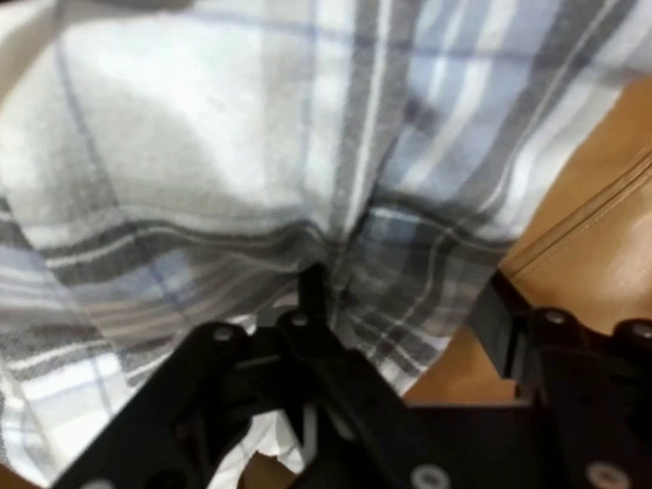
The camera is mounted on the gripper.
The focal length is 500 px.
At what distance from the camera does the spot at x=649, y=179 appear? around 439 millimetres
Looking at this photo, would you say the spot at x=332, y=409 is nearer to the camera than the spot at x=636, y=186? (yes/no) yes
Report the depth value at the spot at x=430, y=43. around 115 millimetres
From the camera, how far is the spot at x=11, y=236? around 133 millimetres
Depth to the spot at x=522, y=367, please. around 134 millimetres
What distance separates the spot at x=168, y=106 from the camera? around 118 millimetres
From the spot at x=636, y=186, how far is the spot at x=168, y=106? around 444 millimetres
